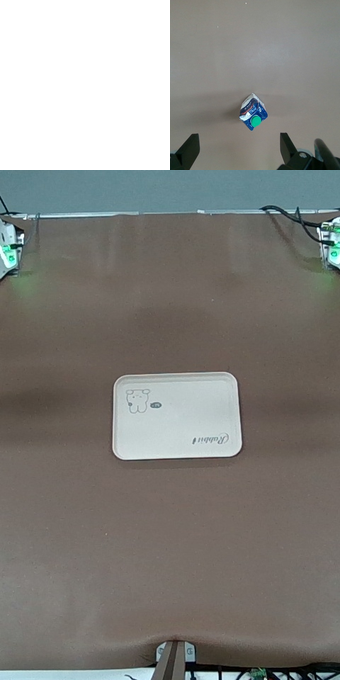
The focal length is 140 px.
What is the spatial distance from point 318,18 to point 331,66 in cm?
21.9

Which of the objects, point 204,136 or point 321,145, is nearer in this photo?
point 321,145

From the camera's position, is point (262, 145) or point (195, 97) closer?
point (195, 97)

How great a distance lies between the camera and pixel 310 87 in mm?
639

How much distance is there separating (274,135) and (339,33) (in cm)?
54.6

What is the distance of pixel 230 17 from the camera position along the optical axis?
585mm

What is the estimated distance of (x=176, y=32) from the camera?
57.8 centimetres

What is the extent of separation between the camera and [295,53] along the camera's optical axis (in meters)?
0.619

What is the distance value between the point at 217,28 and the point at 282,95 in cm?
41.5

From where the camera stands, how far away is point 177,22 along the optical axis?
1.883ft

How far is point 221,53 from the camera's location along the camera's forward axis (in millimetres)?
599

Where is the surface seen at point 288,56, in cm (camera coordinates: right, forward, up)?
(14.7, 61.8, 12.9)

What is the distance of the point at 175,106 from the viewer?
61.0cm

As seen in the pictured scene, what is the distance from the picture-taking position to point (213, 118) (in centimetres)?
62.7

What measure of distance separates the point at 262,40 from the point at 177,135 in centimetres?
58.5

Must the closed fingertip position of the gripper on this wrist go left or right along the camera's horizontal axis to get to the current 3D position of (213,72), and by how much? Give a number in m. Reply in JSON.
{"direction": "left", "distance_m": 0.168}

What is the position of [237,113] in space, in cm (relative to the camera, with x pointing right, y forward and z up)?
(-8.3, 63.1, -13.2)

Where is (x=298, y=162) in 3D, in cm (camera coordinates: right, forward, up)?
(3.1, 9.9, -5.5)

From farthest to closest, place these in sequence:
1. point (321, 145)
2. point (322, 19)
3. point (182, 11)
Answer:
point (322, 19) > point (182, 11) > point (321, 145)

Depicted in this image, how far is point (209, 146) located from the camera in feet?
2.098

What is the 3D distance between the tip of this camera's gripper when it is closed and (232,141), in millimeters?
532

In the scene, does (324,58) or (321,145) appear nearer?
(321,145)

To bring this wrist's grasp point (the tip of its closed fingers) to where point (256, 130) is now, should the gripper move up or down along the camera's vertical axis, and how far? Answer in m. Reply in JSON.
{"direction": "down", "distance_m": 0.156}

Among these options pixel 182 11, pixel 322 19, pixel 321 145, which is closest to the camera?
pixel 321 145

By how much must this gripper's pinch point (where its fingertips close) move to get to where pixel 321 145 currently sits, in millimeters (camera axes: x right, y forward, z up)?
(126, 63, -37)

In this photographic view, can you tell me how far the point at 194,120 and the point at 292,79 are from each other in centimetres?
49.4

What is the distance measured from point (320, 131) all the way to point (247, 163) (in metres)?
0.383
